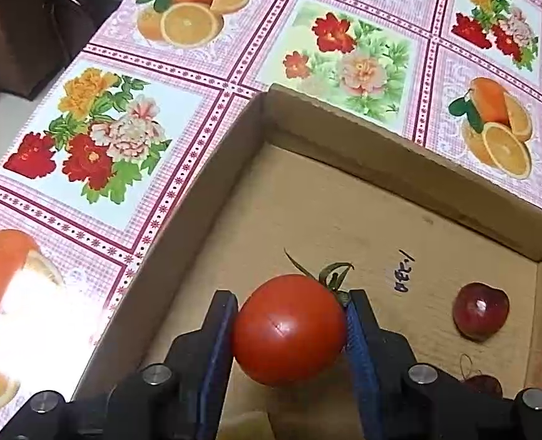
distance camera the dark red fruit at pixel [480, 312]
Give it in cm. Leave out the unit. 16.3
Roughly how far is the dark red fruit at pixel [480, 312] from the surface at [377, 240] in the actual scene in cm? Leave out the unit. 6.6
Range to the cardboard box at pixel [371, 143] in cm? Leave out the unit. 18.9
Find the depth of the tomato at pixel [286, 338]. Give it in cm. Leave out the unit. 10.0
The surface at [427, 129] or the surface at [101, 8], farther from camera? surface at [101, 8]
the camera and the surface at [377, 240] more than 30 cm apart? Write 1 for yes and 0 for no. 0
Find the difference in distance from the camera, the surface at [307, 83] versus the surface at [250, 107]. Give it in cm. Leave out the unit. 5.4
